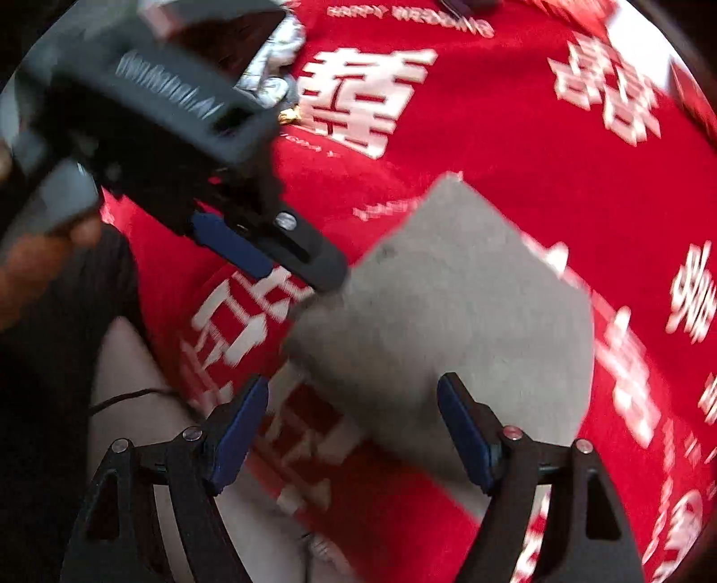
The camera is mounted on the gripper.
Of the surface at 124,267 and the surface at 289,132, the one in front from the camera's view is the surface at 124,267.
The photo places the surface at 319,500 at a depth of 175 mm.
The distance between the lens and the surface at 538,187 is 386 mm.
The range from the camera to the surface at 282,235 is 92 mm.
